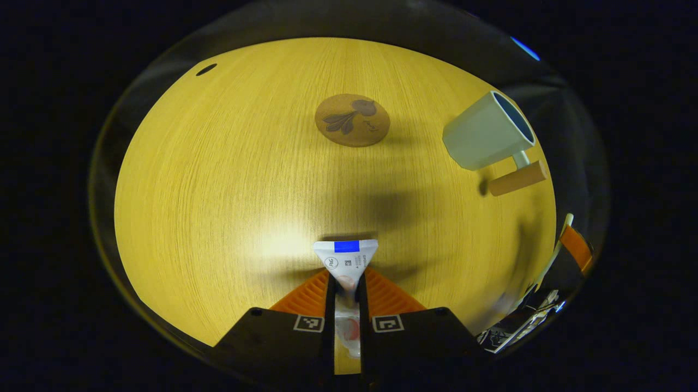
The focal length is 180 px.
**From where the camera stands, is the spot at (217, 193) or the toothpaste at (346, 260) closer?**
The toothpaste at (346, 260)

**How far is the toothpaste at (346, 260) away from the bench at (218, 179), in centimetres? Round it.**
About 15 centimetres

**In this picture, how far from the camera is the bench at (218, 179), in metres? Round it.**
About 0.14 metres

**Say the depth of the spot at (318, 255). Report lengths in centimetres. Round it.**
About 12 centimetres

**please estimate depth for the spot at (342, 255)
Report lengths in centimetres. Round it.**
About 12 centimetres

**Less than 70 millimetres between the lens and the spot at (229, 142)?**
No

